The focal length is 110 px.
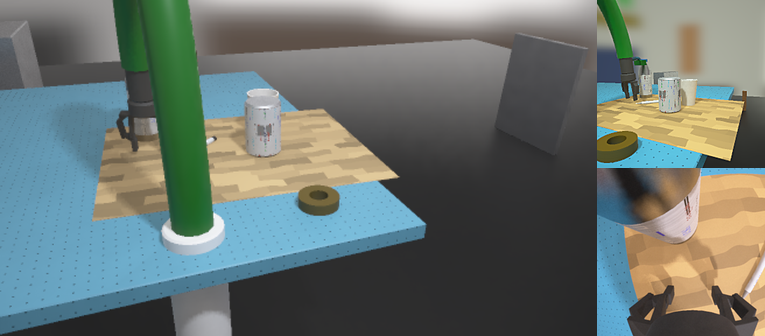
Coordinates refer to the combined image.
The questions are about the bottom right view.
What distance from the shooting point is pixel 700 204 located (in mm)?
153

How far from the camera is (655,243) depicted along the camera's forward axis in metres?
0.161

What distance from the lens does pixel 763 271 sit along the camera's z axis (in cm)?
13.8

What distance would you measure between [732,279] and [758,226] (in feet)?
0.312

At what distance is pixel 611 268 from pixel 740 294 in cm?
22.3

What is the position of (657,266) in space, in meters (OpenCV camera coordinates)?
(-0.035, 0.022, 0.160)

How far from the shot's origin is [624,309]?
0.556 ft

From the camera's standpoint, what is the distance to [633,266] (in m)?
0.166

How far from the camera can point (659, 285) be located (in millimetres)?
159

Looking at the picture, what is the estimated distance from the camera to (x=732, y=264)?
0.145 meters

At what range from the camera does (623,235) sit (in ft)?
0.557

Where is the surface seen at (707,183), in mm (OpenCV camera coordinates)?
(42, -112, 151)
